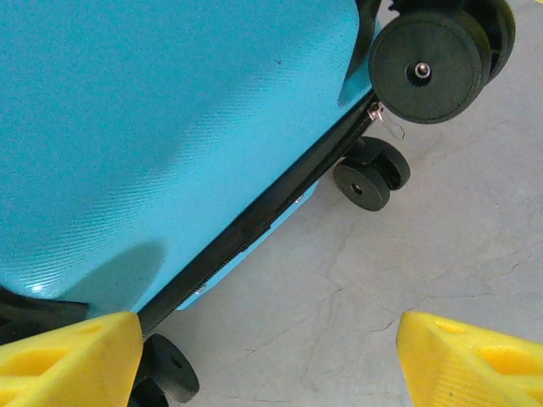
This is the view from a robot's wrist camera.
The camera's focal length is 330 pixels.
Would you say the spot at <372, 147> or the spot at <522, 218> is farther from the camera?
1: the spot at <372, 147> 2: the spot at <522, 218>
Answer: 2: the spot at <522, 218>
Range to the spot at <325, 258>?
1: 12 inches 2: 9 inches
Answer: 1: 12 inches
Could you estimate how far the spot at <59, 351> is from the camera?
1: 2 inches 2: 3 inches
Answer: 2: 3 inches
please estimate depth for the spot at <308, 328>
1: 12 inches 2: 5 inches
Answer: 1: 12 inches
If I drew a straight line from the spot at <308, 328> to the spot at <523, 300>, how long would it be?
1: 8 inches 2: 14 inches
Answer: 1: 8 inches
Which is nearest the camera out of the spot at <523, 300> and the spot at <480, 113>?
1: the spot at <523, 300> 2: the spot at <480, 113>
Answer: 1: the spot at <523, 300>
